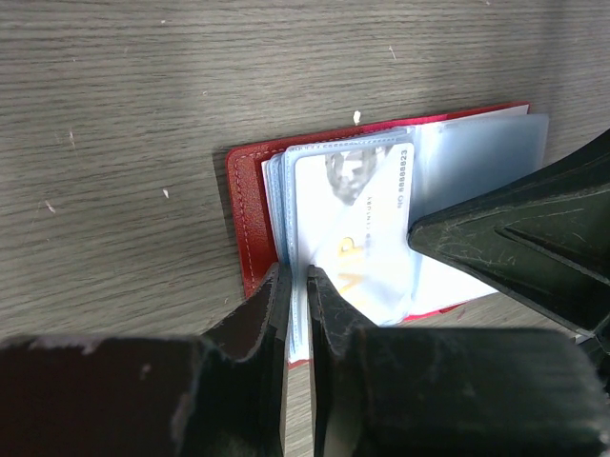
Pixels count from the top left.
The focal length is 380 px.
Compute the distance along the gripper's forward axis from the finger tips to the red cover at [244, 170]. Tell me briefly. The red cover is 22 mm ahead.
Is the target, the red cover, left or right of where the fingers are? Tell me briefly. For the red cover, it's left.
